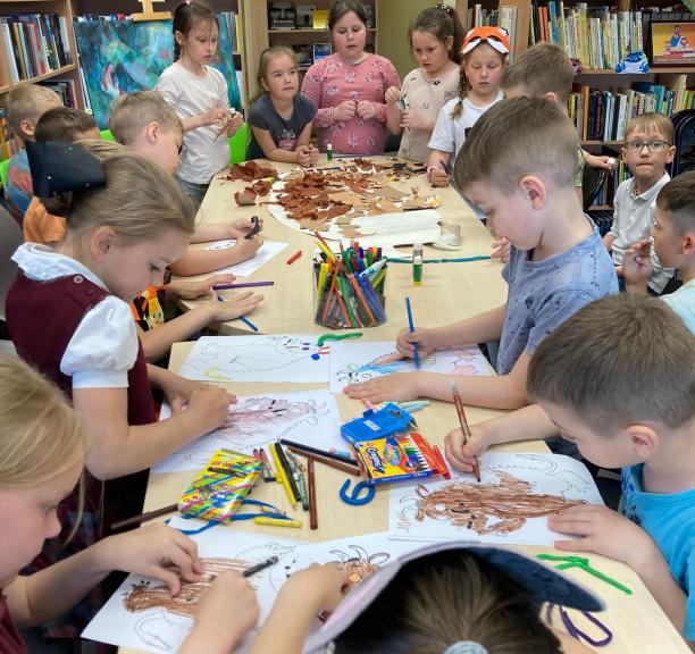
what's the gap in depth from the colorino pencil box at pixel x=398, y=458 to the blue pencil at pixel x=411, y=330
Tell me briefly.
About 0.32 m further away.
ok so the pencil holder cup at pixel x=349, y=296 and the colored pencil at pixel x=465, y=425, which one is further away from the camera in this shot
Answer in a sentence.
The pencil holder cup lies farther out.
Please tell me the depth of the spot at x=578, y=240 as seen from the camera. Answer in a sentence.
The depth is 1.65 m.
